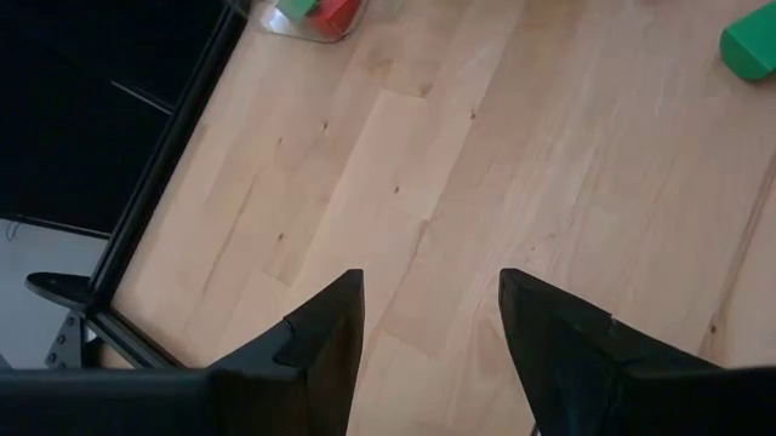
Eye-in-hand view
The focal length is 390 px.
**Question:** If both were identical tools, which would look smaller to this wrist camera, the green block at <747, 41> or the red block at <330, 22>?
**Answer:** the red block

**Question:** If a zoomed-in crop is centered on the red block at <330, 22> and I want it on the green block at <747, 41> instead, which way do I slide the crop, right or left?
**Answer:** right

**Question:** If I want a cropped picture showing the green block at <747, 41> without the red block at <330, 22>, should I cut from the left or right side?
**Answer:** left

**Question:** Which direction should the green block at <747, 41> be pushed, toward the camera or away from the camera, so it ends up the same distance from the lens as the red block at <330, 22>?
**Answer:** away from the camera

